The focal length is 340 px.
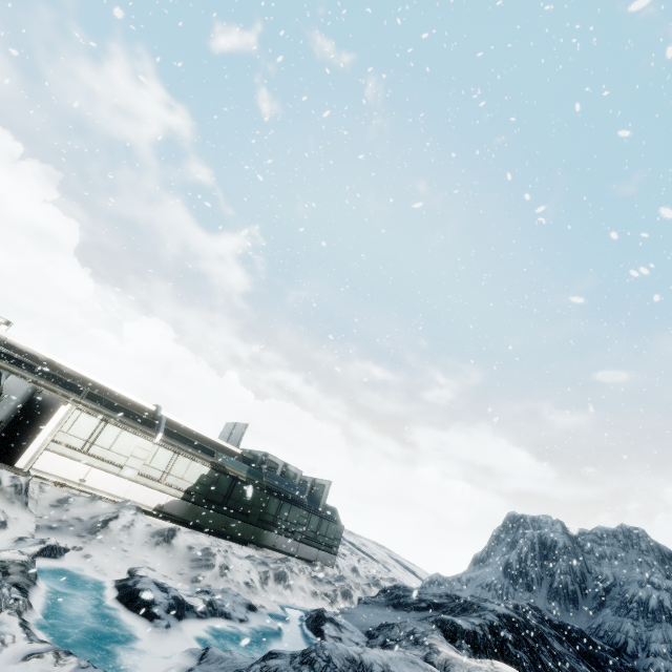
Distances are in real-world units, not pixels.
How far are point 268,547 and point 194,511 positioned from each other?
17.1ft

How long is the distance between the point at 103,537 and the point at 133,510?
2.29m

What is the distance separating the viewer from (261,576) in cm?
1373

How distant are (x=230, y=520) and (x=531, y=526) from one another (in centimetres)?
3022

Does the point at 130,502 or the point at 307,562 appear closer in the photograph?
the point at 130,502

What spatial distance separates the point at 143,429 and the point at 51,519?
5780 millimetres

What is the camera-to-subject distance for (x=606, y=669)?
17.2 meters

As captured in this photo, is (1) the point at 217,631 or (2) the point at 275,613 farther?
(2) the point at 275,613

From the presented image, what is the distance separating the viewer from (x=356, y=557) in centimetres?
3528

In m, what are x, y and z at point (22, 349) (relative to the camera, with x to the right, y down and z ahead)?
(-14.11, 0.59, 15.12)

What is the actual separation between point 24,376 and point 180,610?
11540mm

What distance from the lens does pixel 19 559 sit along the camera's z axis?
6.90m

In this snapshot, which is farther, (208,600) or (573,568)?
(573,568)

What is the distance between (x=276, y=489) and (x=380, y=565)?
87.8ft

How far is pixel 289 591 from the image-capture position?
14180 mm

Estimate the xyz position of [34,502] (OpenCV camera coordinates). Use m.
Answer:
(-9.96, 5.49, 11.09)

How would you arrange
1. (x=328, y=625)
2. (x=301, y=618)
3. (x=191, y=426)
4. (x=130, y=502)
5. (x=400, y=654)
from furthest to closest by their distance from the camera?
(x=191, y=426)
(x=130, y=502)
(x=301, y=618)
(x=328, y=625)
(x=400, y=654)

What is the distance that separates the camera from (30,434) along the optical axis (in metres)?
13.1

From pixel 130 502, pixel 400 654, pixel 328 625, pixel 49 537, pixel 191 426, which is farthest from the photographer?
pixel 191 426

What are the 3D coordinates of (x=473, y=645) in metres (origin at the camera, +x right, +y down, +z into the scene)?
(4.61, 10.40, 11.30)

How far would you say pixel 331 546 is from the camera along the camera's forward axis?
2231cm

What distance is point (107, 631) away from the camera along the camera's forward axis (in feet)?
21.3

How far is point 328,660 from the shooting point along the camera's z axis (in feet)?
12.9
